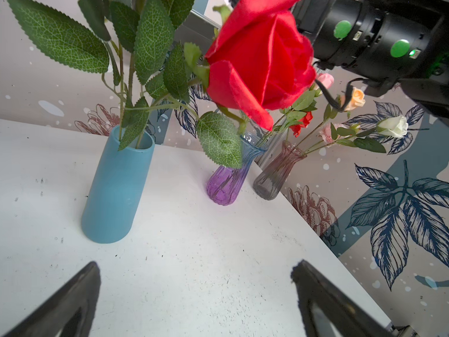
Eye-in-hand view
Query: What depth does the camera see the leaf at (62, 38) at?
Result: 171 mm.
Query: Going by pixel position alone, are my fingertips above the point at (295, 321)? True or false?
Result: True.
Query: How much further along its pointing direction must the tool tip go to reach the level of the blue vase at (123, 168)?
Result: 210 mm.
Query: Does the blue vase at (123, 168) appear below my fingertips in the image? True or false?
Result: False.
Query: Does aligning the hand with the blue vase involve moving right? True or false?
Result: False.
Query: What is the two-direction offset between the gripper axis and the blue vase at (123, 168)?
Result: Left 112 mm; down 65 mm.
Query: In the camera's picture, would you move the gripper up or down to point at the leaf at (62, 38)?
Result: Up.
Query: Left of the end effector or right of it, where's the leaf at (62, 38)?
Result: Left.
